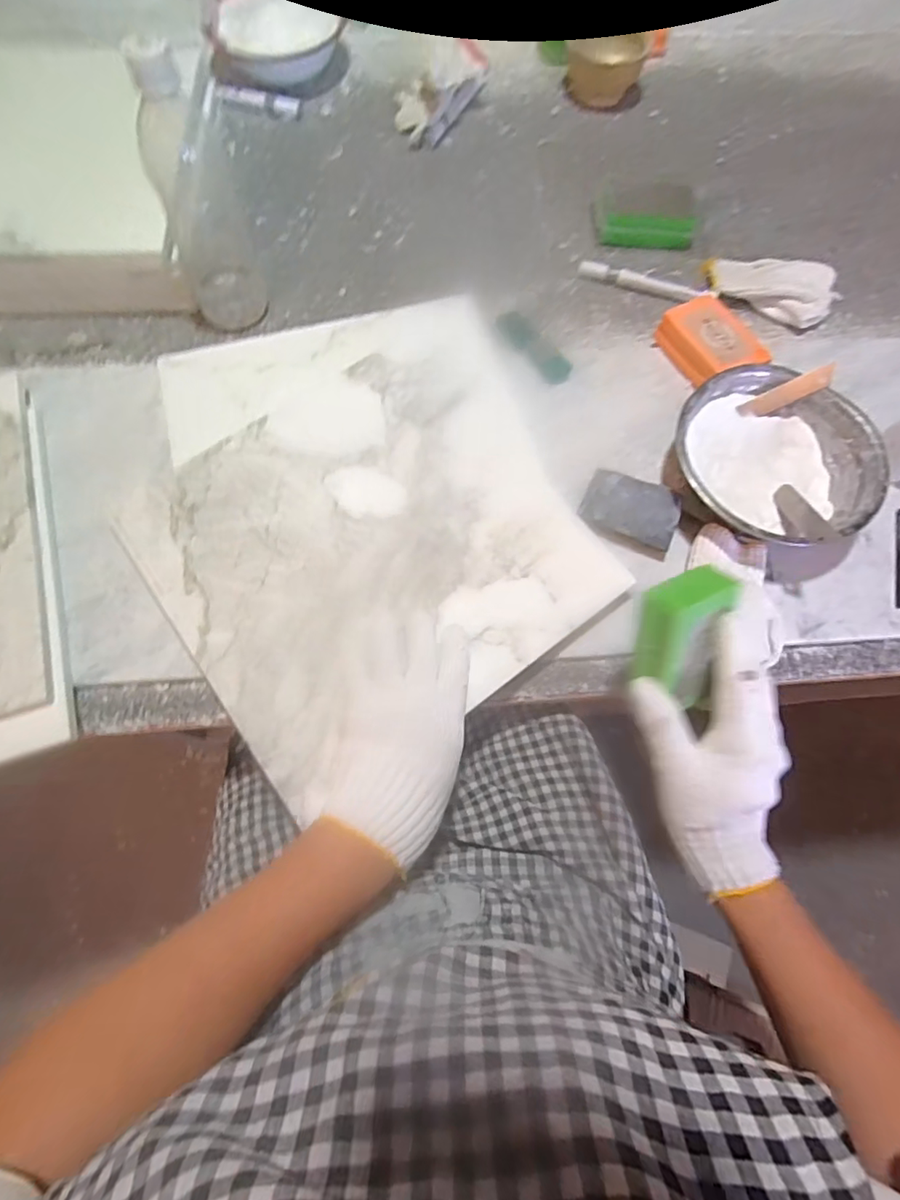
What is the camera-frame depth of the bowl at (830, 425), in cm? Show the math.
Opposite edges: (671, 449), (886, 449)
Actual size across the view ≈ 18.0 cm
Size in pixels = 886 − 671 = 215 px
Focal length ≈ 560 px
Distance = focal length × actual size / size in pixels = 560 × 18.0 / 215 = 46.9 cm
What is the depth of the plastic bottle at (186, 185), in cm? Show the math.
Opposite edges: (157, 39), (233, 334)
Actual size across the view ≈ 25.7 cm
Size in pixels = √((233 − 157)² + (334 − 39)²) = 305 px
Distance = focal length × actual size / size in pixels = 560 × 25.7 / 305 = 47.2 cm
